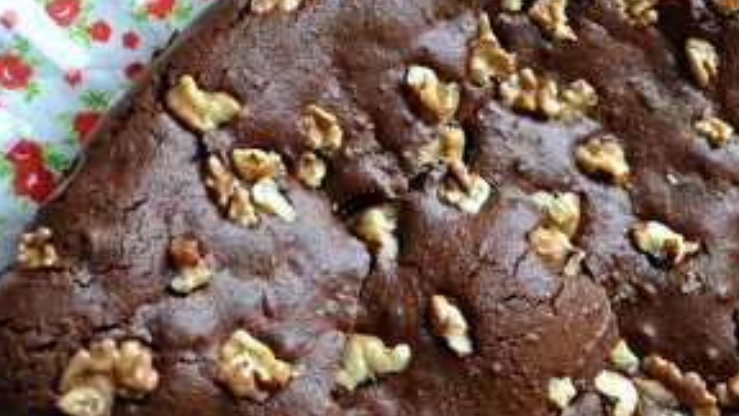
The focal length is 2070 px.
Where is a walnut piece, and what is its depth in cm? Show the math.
Pixel: (106, 381)
Opposite edges: (60, 409), (150, 353)
Span in pixels = sqrt((150 - 60)**2 + (409 - 353)**2) = 106 px
True span ~ 2.6 cm
Distance = focal length * true span / span in pixels = 2070 * 2.6 / 106 = 50.8 cm
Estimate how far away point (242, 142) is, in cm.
52.9
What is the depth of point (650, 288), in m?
0.55
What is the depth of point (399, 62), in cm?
54.1
